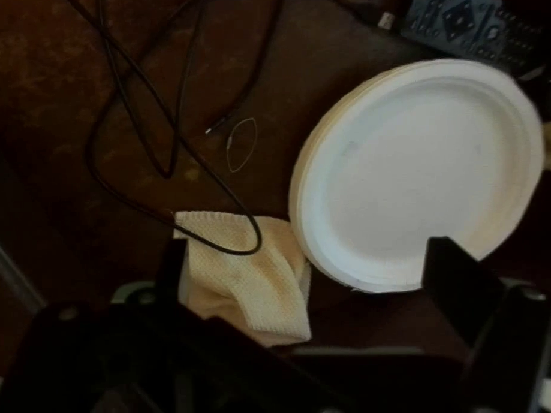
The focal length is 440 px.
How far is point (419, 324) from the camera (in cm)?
47.4
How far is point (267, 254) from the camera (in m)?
0.465
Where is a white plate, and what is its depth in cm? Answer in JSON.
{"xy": [417, 169], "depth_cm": 46.5}
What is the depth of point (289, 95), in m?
0.436
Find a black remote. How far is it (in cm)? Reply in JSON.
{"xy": [460, 21], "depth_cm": 40.8}
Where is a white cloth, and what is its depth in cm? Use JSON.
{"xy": [246, 289], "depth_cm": 46.2}
